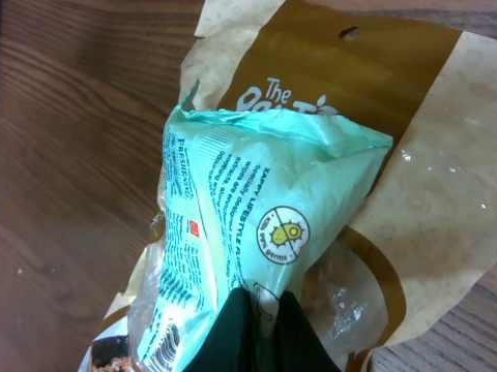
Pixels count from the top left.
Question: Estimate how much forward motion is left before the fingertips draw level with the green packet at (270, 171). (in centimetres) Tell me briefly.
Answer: About 0.8 cm.

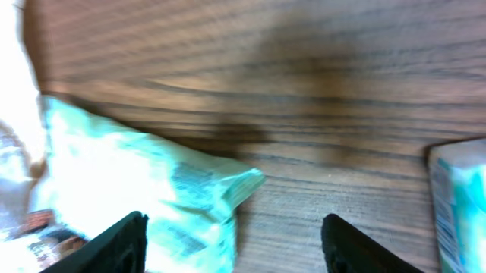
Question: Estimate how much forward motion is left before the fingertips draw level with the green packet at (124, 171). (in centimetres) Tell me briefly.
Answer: About 3.6 cm.

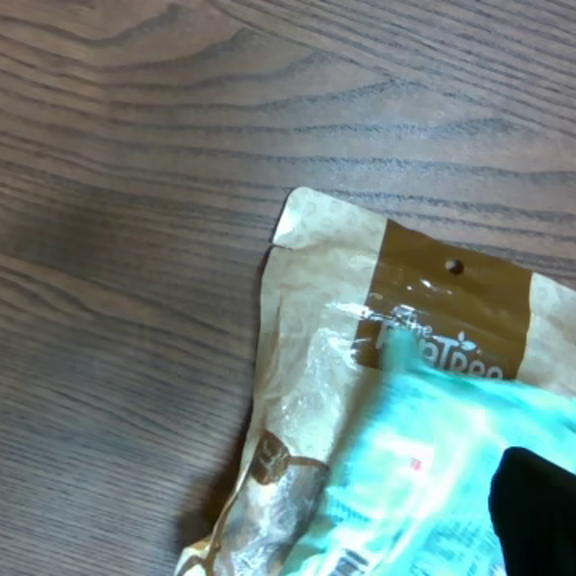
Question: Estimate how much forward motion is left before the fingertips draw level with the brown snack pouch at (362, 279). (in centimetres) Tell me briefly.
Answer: About 12.2 cm.

